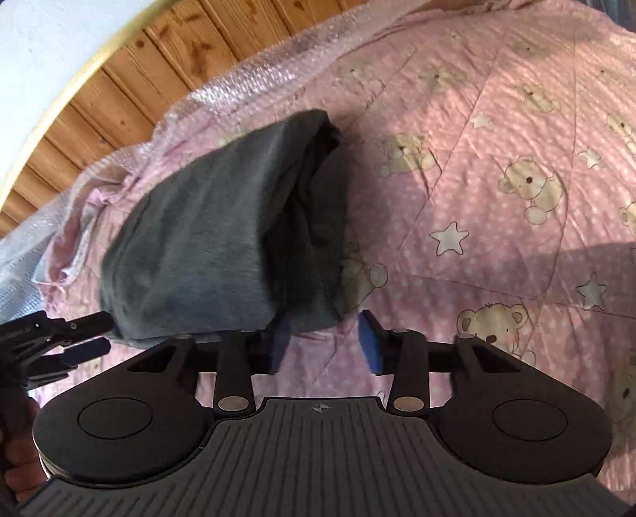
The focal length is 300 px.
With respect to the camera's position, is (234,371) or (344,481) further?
(234,371)

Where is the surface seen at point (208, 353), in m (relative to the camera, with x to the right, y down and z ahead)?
(-0.035, 0.029, 0.081)

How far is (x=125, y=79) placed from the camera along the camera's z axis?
31.5 cm

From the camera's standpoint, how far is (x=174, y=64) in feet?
1.088

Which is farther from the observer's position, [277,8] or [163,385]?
[277,8]

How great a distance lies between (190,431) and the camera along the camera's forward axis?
4.8 centimetres

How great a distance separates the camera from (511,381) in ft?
0.199

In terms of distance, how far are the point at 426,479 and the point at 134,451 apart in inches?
2.17

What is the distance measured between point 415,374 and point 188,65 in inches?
18.70

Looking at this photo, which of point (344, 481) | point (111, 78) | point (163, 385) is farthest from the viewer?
point (111, 78)

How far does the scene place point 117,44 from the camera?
268mm

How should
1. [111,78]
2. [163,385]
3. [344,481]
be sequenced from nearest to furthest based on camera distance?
[344,481], [163,385], [111,78]

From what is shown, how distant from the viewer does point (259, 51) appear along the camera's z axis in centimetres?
36.3

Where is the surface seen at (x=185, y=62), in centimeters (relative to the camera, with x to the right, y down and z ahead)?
(-20.9, -28.9, 33.7)

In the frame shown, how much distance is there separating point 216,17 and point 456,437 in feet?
1.611

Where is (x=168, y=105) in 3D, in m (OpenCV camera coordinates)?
(-0.247, -0.238, 0.376)

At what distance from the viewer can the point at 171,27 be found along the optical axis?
28.7 cm

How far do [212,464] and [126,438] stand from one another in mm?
20

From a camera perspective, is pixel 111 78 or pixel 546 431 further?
pixel 111 78

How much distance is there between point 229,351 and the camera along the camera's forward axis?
78 millimetres

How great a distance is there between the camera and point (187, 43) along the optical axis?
0.315m

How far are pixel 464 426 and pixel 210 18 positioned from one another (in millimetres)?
492

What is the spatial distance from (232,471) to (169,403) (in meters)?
0.024
